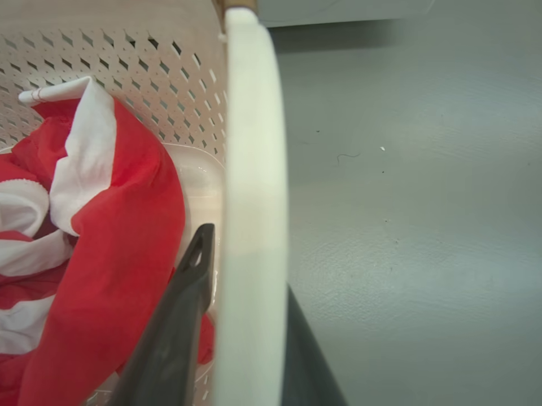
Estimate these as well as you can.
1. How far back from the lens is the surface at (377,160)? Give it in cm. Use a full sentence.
In this image, the depth of the surface at (377,160) is roughly 21.3 cm.
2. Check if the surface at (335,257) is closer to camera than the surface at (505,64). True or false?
true
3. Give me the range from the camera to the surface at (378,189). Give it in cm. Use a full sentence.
In camera coordinates, the surface at (378,189) has a depth of 20.6 cm.
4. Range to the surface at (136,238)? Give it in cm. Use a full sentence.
The surface at (136,238) has a depth from the camera of 13.8 cm.
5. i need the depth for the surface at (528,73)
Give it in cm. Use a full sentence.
The distance between the lens and the surface at (528,73) is 22.6 cm.
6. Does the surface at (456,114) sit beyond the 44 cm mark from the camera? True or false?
false
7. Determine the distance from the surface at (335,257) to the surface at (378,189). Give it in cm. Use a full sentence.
The surface at (335,257) and the surface at (378,189) sit about 5.8 cm from each other.
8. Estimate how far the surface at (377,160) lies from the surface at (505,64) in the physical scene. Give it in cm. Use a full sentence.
The surface at (505,64) and the surface at (377,160) are 12.6 cm apart.
